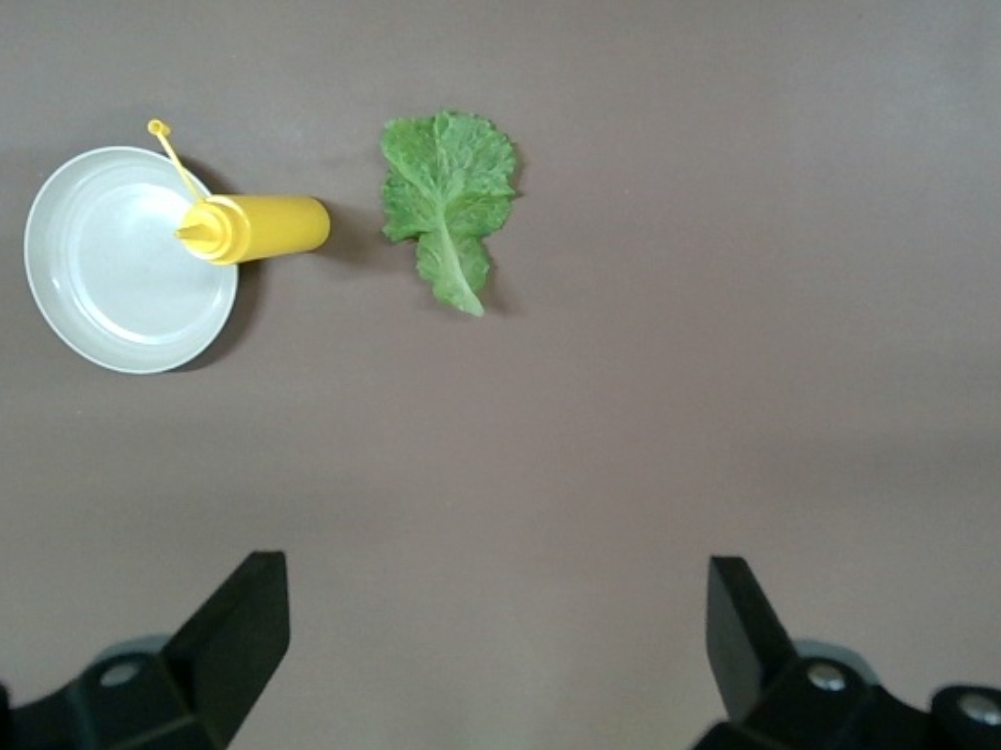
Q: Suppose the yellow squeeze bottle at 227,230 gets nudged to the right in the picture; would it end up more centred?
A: yes
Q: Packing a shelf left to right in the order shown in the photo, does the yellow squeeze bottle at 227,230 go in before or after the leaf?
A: before
